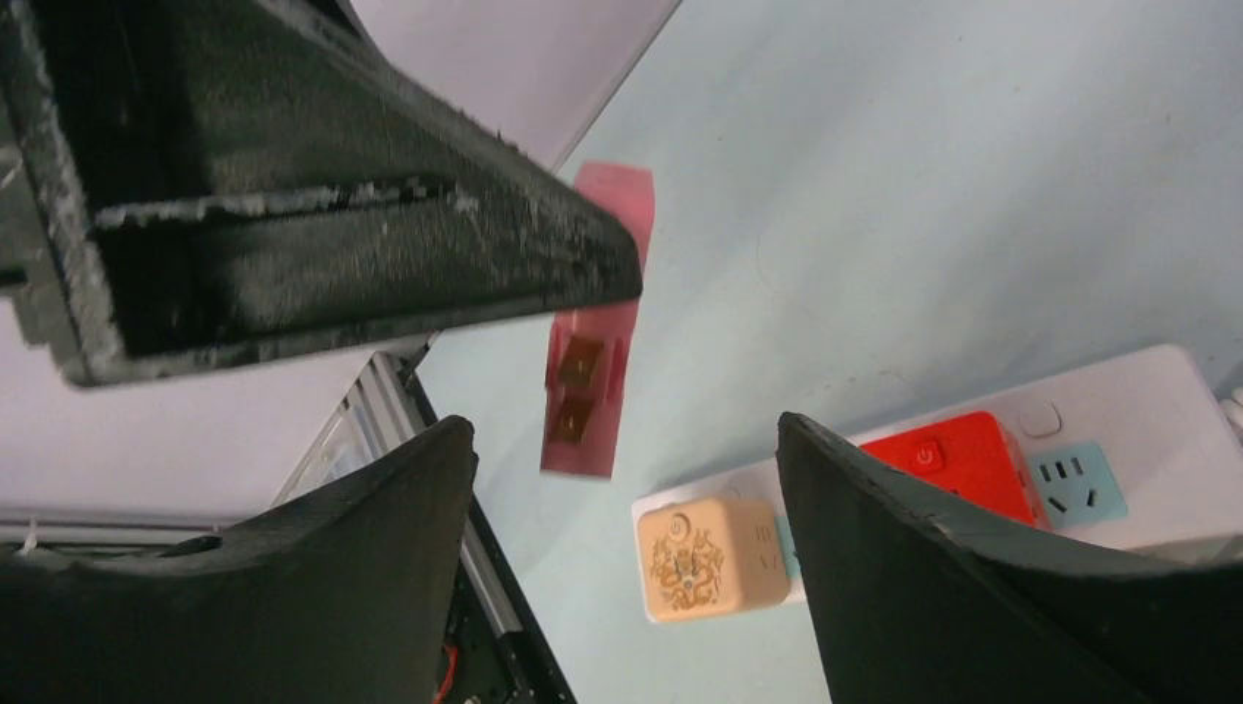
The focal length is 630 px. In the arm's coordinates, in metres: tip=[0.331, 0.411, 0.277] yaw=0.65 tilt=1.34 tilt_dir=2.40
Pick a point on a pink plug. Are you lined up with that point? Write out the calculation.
Pink plug: at (594, 339)
Spot straight below the gripper: (624, 427)
Offset right in the picture ~ 0.017 m, ignoring height (the point only appears left of the landing spot because of the viewpoint)
Offset up in the picture ~ 0.007 m
Picture right, in the arm's axes = (cos(yaw), sin(yaw)) = (cos(0.65), sin(0.65)) = (0.796, 0.605)
Picture up, in the arm's axes = (-sin(yaw), cos(yaw)) = (-0.605, 0.796)
Move = offset right * picture right + offset up * picture up = 0.017 * (0.796, 0.605) + 0.007 * (-0.605, 0.796) = (0.009, 0.016) m
New position = tip + move = (0.331, 0.411) + (0.009, 0.016) = (0.340, 0.427) m
Distance to move = sqrt(0.009**2 + 0.016**2) = 0.018 m
Lined up (within 0.02 m)? 0.018 < 0.02, so yes
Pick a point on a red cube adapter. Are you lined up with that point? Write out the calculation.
Red cube adapter: at (953, 455)
Spot straight below the gripper: (624, 427)
Offset right in the picture ~ 0.040 m
Offset up in the picture ~ 0.020 m, ignoring height (the point only appears below the landing spot because of the viewpoint)
Picture right, in the arm's axes = (cos(yaw), sin(yaw)) = (cos(0.65), sin(0.65)) = (0.796, 0.605)
Picture up, in the arm's axes = (-sin(yaw), cos(yaw)) = (-0.605, 0.796)
Move = offset right * picture right + offset up * picture up = 0.040 * (0.796, 0.605) + 0.020 * (-0.605, 0.796) = (0.020, 0.040) m
New position = tip + move = (0.331, 0.411) + (0.020, 0.040) = (0.351, 0.451) m
Distance to move = sqrt(0.020**2 + 0.040**2) = 0.045 m
Lined up (within 0.02 m)? 0.045 >= 0.02, so no
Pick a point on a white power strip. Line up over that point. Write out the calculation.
White power strip: at (1144, 404)
Spot straight below the gripper: (624, 427)
Offset right in the picture ~ 0.109 m
Offset up in the picture ~ 0.043 m
Picture right, in the arm's axes = (cos(yaw), sin(yaw)) = (cos(0.65), sin(0.65)) = (0.796, 0.605)
Picture up, in the arm's axes = (-sin(yaw), cos(yaw)) = (-0.605, 0.796)
Move = offset right * picture right + offset up * picture up = 0.109 * (0.796, 0.605) + 0.043 * (-0.605, 0.796) = (0.061, 0.100) m
New position = tip + move = (0.331, 0.411) + (0.061, 0.100) = (0.392, 0.511) m
Distance to move = sqrt(0.061**2 + 0.100**2) = 0.117 m
Lined up before moving (within 0.02 m)? 0.117 >= 0.02, so no
